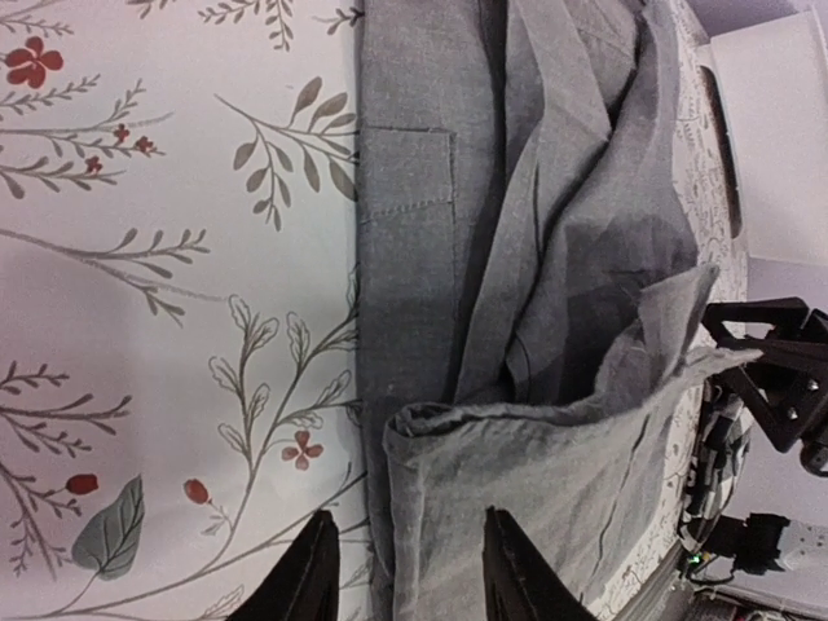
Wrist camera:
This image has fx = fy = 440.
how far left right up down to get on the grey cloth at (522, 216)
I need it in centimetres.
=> 3.9 to the right, 5.1 up
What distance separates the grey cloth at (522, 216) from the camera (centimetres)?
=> 15.0
